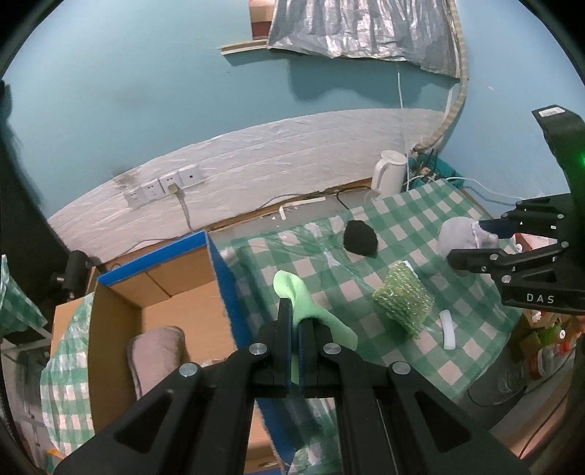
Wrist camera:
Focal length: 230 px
pixel (x=307, y=202) or pixel (x=218, y=196) nearer to camera That would be pixel (x=218, y=196).
pixel (x=155, y=211) or pixel (x=157, y=89) nearer to camera That would be pixel (x=157, y=89).
pixel (x=256, y=59) or pixel (x=456, y=161) nearer to camera That would be pixel (x=256, y=59).
how far between pixel (x=456, y=161) and pixel (x=157, y=89)
(Unit: cm) 143.4 centimeters
dist pixel (x=218, y=196) to pixel (x=256, y=59)? (Unit: cm) About 56.4 centimeters, straight-line.
does pixel (x=435, y=212) sit further than 110 centimeters away from the lens
Yes or no? No
